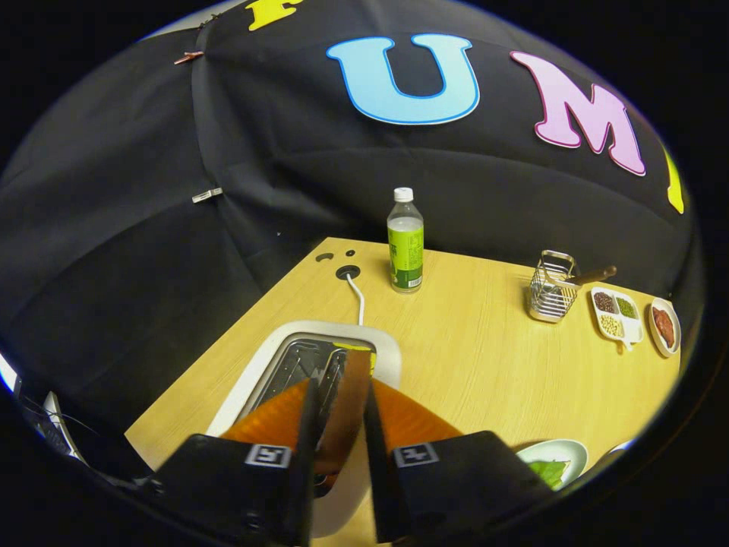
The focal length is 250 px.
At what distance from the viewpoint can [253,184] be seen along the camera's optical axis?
65.6 centimetres

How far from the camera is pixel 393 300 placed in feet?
1.455

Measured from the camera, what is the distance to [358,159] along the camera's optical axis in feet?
1.740

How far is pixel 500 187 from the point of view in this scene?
1.461ft

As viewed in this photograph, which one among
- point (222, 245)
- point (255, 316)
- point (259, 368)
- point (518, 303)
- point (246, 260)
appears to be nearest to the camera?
point (259, 368)

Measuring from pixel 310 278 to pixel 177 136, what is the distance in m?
0.667

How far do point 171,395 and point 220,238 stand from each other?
1.930 feet

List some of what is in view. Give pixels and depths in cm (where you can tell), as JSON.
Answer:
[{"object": "bread slice", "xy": [345, 406]}, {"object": "greens", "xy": [550, 471]}, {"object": "toaster", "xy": [307, 358], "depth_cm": 18.0}]

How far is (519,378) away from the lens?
27.3cm

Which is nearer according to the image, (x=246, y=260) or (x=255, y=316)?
(x=255, y=316)

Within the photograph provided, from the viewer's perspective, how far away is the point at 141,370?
1.515ft

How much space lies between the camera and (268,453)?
5.7 centimetres

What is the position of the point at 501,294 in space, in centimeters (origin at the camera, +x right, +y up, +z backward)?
(26.3, -4.2, -42.4)

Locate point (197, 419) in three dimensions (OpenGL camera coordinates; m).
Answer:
(-0.241, -0.247, -0.242)

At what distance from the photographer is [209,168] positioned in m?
0.606

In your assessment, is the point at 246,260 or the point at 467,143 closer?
the point at 467,143

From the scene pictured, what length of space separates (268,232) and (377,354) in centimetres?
71.9

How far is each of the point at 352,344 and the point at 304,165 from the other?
580mm
